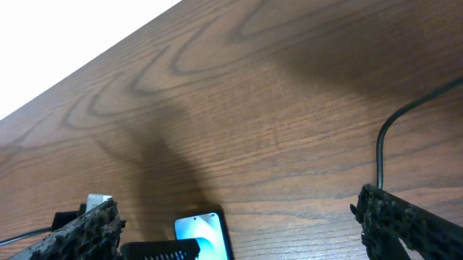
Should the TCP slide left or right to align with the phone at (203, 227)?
My answer: left.
